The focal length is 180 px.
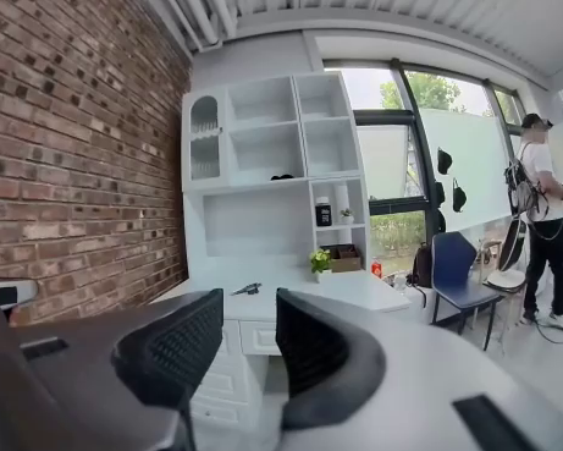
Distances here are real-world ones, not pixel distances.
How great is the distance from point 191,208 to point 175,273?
0.419 m

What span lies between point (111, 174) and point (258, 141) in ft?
2.757

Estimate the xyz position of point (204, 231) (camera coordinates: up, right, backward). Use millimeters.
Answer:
(-50, -511, -1172)

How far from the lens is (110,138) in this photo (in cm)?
50.7

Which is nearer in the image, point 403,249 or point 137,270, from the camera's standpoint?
point 137,270

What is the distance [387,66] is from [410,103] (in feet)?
1.669

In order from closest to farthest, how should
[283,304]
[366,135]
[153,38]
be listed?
[283,304], [153,38], [366,135]

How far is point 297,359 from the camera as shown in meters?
0.091

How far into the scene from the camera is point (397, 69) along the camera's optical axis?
138.1 cm

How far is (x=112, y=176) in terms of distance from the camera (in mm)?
546

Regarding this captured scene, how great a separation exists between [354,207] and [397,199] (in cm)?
75.9

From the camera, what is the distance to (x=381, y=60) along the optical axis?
1417 millimetres

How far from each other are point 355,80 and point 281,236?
169.8cm

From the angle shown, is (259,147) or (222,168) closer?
(222,168)

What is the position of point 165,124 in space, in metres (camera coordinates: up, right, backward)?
(0.610, -0.697, -0.877)

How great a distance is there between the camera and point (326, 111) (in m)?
1.108

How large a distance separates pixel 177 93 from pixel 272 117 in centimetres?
72.5

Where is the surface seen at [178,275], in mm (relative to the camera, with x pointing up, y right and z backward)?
(-335, -636, -1056)

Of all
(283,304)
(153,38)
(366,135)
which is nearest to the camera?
(283,304)

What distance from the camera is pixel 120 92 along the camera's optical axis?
1.639 feet

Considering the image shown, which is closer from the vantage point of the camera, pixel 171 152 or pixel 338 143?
pixel 171 152

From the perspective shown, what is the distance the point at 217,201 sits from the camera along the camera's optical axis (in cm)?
120.8

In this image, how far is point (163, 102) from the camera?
2.712ft
